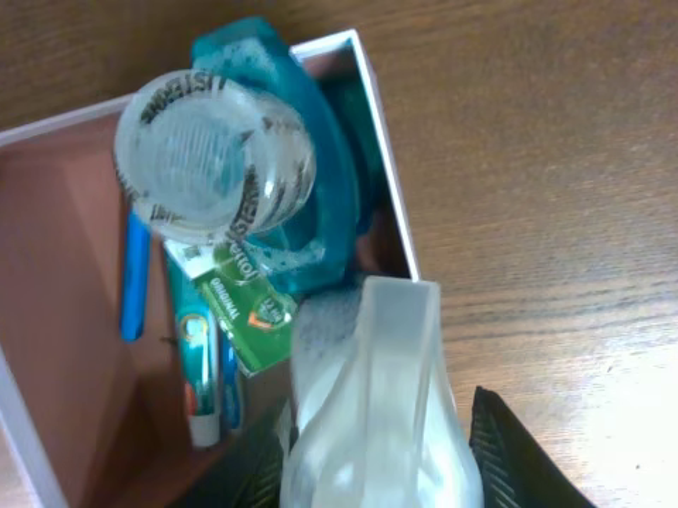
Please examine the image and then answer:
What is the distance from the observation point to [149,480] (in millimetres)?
266

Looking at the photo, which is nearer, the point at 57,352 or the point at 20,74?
the point at 57,352

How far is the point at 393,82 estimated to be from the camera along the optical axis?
0.241 m

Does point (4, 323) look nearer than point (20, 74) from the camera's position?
Yes

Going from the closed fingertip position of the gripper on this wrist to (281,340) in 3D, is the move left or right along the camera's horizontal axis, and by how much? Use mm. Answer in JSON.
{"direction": "left", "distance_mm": 35}

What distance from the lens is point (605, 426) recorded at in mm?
265

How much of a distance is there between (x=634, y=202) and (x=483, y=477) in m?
0.220

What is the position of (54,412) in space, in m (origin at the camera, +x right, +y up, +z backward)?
(-0.143, -0.080, -0.237)

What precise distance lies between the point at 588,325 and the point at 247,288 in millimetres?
191

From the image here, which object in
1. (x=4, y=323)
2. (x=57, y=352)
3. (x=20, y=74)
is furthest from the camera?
(x=20, y=74)

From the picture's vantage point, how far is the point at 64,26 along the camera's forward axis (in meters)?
0.261

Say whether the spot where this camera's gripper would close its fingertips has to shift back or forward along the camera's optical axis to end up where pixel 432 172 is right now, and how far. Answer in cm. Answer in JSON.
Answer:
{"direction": "forward", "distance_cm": 15.4}

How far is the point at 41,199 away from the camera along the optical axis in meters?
0.256

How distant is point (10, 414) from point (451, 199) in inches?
9.34

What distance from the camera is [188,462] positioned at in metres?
0.277

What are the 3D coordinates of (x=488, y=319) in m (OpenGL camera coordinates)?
(0.087, -0.038, -0.261)

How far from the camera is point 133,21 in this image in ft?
0.834

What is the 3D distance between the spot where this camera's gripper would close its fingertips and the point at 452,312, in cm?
18.0

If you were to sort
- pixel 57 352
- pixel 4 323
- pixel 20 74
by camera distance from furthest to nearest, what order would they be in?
1. pixel 20 74
2. pixel 57 352
3. pixel 4 323

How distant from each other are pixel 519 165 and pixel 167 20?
206mm

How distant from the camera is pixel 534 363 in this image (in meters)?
0.263

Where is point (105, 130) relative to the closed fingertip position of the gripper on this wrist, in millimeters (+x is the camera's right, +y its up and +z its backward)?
(-108, 89, -112)

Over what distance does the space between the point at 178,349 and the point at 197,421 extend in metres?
0.045

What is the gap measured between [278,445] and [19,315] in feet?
0.694

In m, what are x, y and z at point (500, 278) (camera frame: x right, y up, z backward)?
(0.092, -0.014, -0.255)

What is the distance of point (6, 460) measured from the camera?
336 mm

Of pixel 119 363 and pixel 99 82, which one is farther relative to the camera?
pixel 119 363
